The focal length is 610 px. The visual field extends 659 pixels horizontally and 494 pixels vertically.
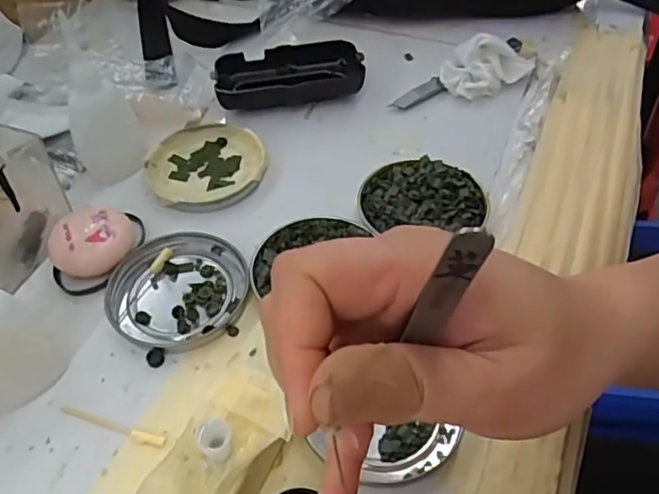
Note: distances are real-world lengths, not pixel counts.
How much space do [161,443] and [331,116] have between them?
26.2 centimetres

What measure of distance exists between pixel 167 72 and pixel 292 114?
110 millimetres

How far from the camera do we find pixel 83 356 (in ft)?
1.056

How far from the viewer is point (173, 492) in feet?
0.794

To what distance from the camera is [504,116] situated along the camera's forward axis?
0.449 metres

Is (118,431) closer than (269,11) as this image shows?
Yes

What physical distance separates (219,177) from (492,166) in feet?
0.609

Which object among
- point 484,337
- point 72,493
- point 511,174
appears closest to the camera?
point 484,337

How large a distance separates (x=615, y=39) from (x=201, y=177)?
1.181 feet

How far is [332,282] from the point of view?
0.162 meters

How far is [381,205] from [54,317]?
0.670 feet

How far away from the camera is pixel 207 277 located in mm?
356

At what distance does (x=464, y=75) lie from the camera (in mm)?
457

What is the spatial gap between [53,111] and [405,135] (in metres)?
0.261

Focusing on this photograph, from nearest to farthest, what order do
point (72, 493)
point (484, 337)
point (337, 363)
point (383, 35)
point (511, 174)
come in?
1. point (337, 363)
2. point (484, 337)
3. point (72, 493)
4. point (511, 174)
5. point (383, 35)

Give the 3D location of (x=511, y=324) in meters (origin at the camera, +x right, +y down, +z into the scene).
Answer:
(0.051, 0.022, 0.170)

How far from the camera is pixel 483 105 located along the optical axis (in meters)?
0.456

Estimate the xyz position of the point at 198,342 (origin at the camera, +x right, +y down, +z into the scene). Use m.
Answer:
(-0.071, 0.052, 0.325)

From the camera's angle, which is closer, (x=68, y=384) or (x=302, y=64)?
(x=68, y=384)

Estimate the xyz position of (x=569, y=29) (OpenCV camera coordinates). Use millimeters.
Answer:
(207, -188, 530)

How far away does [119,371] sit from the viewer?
0.317 m

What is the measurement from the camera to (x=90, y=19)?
55.7 centimetres

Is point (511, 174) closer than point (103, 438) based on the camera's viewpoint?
No
